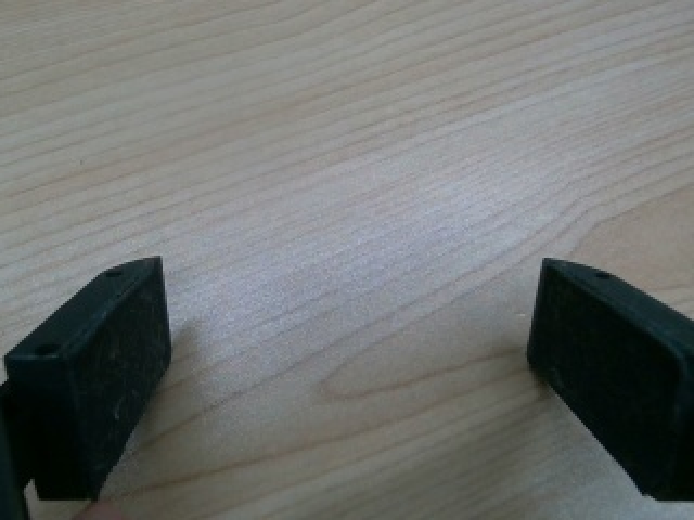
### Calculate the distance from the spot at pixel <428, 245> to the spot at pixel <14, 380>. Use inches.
Approx. 3.6 in.

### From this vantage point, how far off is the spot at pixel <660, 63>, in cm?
Approx. 16.0 cm.

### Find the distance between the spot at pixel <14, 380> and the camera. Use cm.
Approx. 5.8 cm.

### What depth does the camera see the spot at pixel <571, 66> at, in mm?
Approx. 157 mm.

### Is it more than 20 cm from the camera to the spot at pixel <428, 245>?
Nope.

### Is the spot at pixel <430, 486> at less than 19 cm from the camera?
Yep.

